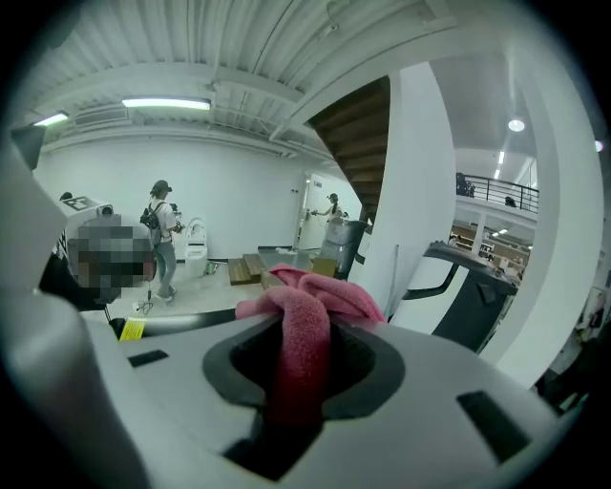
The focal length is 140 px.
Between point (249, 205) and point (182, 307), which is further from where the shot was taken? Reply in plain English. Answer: In this photo, of point (182, 307) and point (249, 205), the more distant one is point (249, 205).
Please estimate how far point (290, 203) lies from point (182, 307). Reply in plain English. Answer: The actual distance between point (290, 203) and point (182, 307) is close to 3.01 m.
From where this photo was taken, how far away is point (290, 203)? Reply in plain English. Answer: From the viewpoint of this photo, point (290, 203) is 3.51 m away.
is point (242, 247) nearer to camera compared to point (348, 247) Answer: nope
